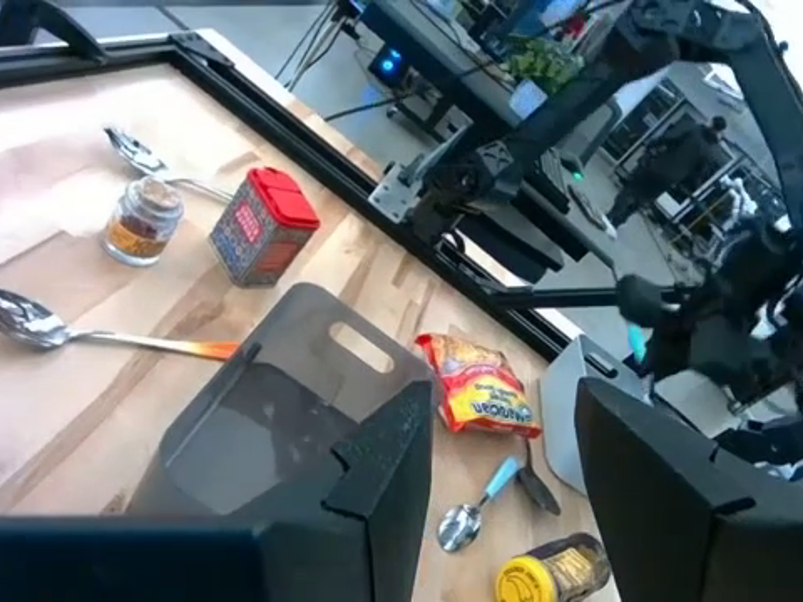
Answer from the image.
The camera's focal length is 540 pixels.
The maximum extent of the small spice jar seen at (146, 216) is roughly 2.6 in.
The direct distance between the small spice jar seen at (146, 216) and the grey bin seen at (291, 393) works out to 6.5 in.
